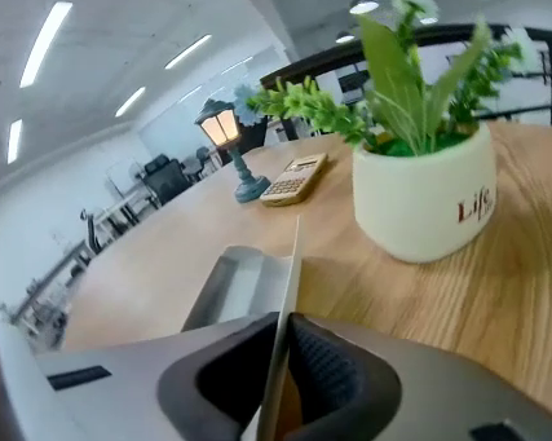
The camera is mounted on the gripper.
[request] From where this photo was taken, how far away is the green plant located at 422,189?
[reply] About 0.103m.
[request] am i right that the spot at pixel 239,207 is further from camera than the spot at pixel 159,300
(yes/no)
[reply] Yes.
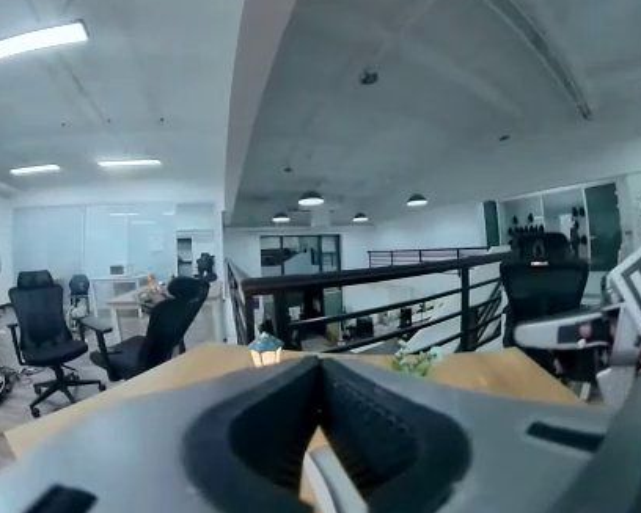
[request] From where this photo was taken, how far away is the spot at pixel 153,204?
[reply] About 4.363m.
[request] am i right that the spot at pixel 313,94 is further from camera than the spot at pixel 102,185
(yes/no)
[reply] No.
